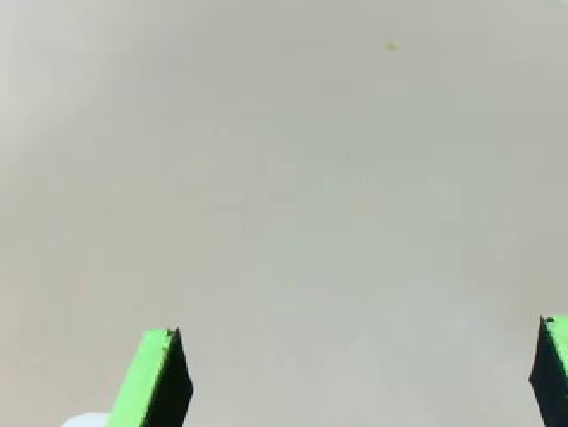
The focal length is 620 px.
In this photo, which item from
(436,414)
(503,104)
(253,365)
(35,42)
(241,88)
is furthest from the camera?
(35,42)

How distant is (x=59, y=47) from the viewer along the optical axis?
52.7cm

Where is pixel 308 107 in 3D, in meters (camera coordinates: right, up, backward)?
(0.017, 0.073, -0.431)

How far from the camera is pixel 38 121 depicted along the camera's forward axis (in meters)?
0.49

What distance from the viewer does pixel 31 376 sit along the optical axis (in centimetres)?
38.4

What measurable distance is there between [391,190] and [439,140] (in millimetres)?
48

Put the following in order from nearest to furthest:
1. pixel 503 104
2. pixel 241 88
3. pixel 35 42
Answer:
pixel 503 104, pixel 241 88, pixel 35 42

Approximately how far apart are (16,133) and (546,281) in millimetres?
417

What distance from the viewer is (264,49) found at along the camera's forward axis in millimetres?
467

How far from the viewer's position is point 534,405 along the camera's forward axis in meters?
0.31

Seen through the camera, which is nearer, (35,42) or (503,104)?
(503,104)

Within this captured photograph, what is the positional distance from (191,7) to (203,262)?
237 mm

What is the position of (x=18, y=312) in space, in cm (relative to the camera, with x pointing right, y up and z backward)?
(-18.5, -7.0, -40.9)

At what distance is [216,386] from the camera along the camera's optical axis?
0.35 m

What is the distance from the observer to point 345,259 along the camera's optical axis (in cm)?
37.2

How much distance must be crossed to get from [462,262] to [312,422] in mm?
125

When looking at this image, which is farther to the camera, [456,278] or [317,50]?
[317,50]

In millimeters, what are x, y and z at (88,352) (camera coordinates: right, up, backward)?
(-125, -89, -383)

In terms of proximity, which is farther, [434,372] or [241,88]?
[241,88]

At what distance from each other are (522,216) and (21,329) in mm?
335

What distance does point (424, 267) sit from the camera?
14.12 inches

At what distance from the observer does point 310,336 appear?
356mm

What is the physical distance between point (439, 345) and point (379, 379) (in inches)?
1.51
